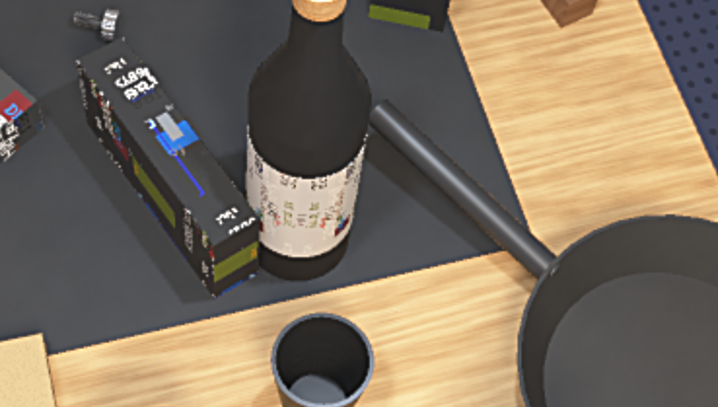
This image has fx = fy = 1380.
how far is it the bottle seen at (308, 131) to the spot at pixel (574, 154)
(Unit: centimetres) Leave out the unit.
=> 31.3
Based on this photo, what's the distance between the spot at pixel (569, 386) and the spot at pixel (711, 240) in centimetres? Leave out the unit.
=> 15.2
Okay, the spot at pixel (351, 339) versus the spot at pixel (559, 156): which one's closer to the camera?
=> spot at pixel (351, 339)
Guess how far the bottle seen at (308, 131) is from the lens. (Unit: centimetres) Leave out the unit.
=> 83.0
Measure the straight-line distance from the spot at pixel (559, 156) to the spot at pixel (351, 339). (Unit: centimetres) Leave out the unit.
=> 25.9
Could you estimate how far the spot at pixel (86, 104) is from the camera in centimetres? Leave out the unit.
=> 101.6
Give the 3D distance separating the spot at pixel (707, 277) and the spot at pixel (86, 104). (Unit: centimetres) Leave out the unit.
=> 47.4
